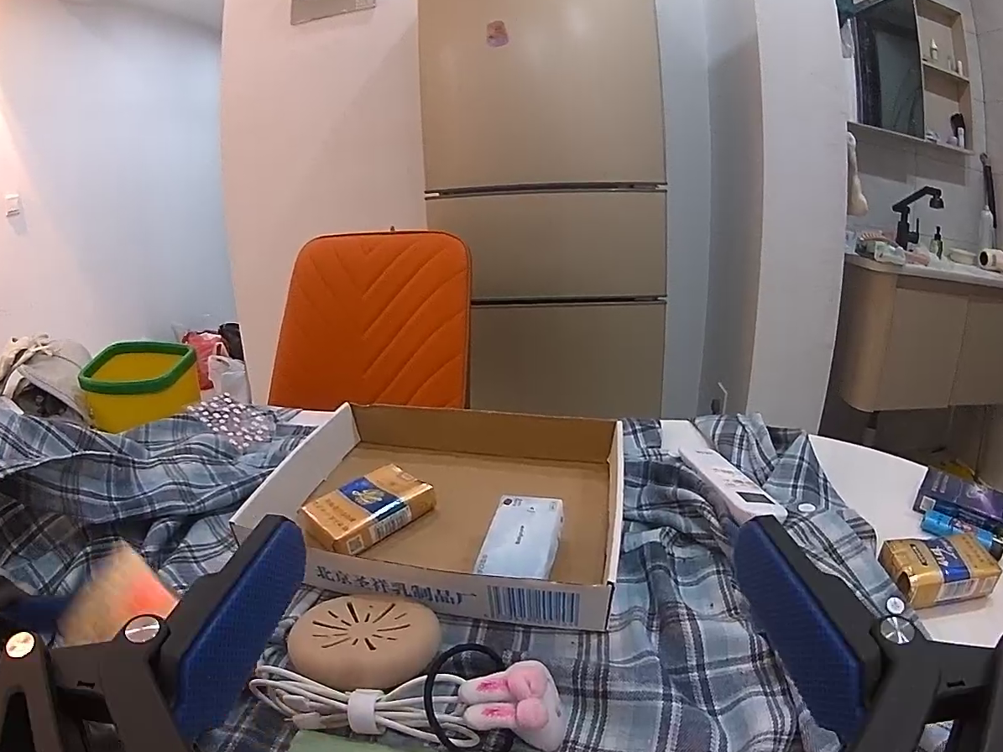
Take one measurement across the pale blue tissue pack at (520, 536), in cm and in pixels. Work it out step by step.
Physical size ~ 4.4 cm
Edge pixels: (486, 534), (558, 540)
Size in the image = sqrt((558 - 486)**2 + (540 - 534)**2) = 72 px
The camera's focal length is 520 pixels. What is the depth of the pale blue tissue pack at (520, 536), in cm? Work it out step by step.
Depth = focal length * physical size / size in the image = 520 * 4.4 / 72 = 31.8 cm
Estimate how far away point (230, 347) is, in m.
2.696
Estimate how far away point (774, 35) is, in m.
0.939
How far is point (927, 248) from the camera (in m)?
1.391
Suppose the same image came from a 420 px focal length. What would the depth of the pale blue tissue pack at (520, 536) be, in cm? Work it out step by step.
Depth = focal length * physical size / size in the image = 420 * 4.4 / 72 = 25.7 cm
